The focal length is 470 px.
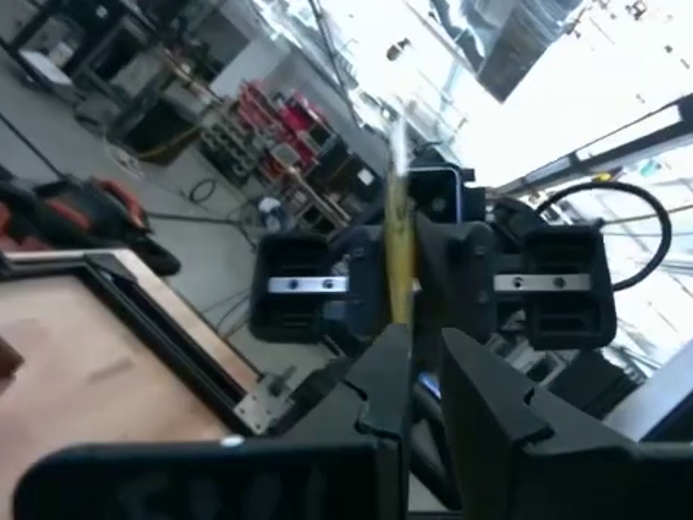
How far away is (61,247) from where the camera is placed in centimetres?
146.9

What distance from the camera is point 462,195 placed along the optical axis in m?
0.28

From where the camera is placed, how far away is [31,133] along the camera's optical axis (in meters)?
3.04

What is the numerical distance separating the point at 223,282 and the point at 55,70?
220.4cm

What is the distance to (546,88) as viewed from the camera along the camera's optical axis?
11.454 feet

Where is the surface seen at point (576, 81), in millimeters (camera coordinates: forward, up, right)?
(3176, 1266, 1633)

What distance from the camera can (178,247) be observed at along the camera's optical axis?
3.42 metres

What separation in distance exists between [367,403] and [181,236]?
12.347 feet

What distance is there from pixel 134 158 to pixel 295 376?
3.93m

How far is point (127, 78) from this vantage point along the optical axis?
4.30 m

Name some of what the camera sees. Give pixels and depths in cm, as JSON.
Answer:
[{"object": "yellow packet", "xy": [399, 306], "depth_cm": 16.7}]

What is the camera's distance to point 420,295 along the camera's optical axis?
0.19m

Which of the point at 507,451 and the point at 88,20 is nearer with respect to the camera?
the point at 507,451

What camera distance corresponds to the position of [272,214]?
4990 mm

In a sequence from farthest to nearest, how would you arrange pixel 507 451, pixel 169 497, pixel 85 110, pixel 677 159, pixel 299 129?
pixel 299 129
pixel 85 110
pixel 677 159
pixel 507 451
pixel 169 497

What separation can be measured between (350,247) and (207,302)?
2971 millimetres

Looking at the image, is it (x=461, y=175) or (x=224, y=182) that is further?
(x=224, y=182)

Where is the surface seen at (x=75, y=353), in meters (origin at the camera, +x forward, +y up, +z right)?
(0.541, -0.103, -0.298)
